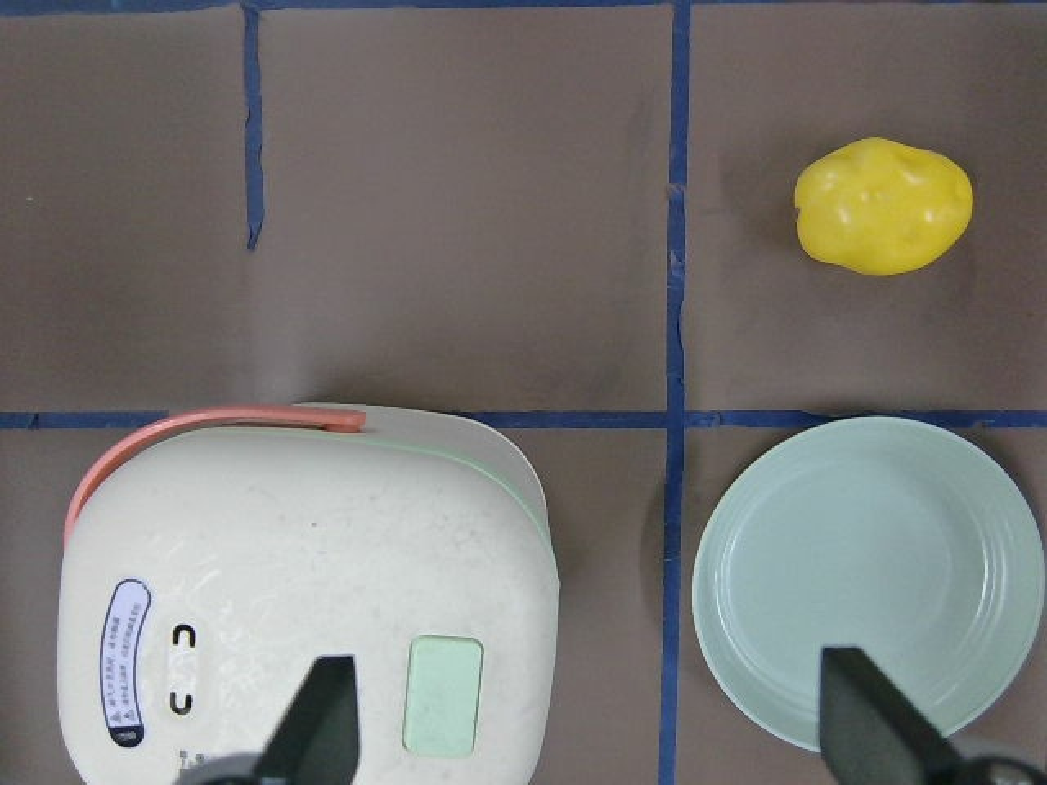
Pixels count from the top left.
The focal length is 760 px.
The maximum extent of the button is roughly 1.8 in.
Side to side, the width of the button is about 1.0 in.
